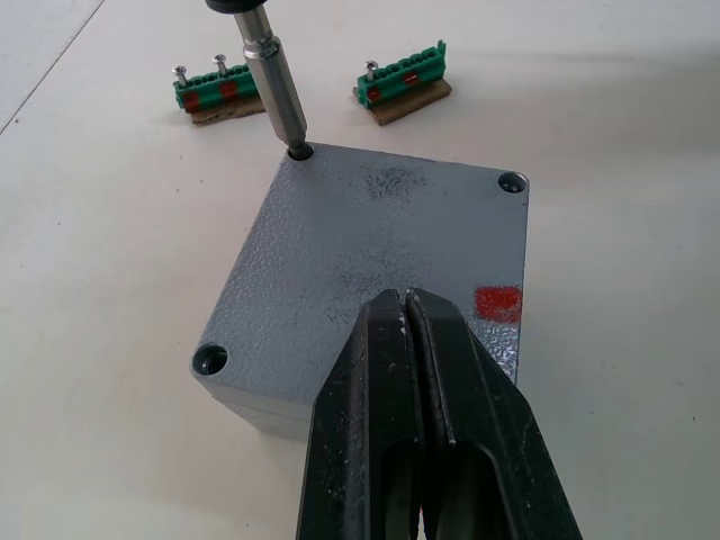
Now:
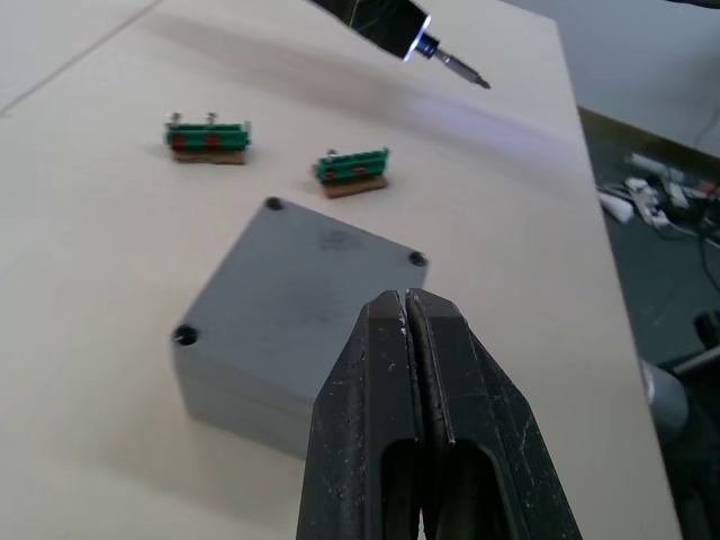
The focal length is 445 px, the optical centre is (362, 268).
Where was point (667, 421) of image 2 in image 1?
out of view
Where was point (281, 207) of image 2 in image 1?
[309, 154]
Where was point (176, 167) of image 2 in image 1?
[196, 133]
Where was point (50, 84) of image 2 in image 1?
[51, 74]
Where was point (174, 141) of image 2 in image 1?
[188, 102]
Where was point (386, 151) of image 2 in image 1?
[442, 45]
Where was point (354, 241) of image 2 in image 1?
[416, 177]
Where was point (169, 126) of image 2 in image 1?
[177, 85]
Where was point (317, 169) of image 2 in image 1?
[359, 92]
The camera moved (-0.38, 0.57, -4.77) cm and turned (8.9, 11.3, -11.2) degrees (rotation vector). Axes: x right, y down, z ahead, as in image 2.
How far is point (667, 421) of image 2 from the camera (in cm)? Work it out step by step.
Match in image 1: out of view, so can't triangulate
Depth: about 35.0 cm
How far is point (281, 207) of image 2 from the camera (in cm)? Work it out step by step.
Match in image 1: (309, 154)
Lens distortion: small
Without the rotation = (309, 154) rotated by (-8.9, -11.3, 11.2) degrees = (237, 205)
Shift in x = 237 - 281 = -44 px
Pixels from centre = 237 - 362 = -125 px
Depth = (focal length * move right - pixels from centre * move ahead) / shift = (445 * (-0.38) - (-125) * (-4.77)) / (-44) = (-169.1 - 596.25) / (-44) = -765.35 / (-44) = 17.4 cm
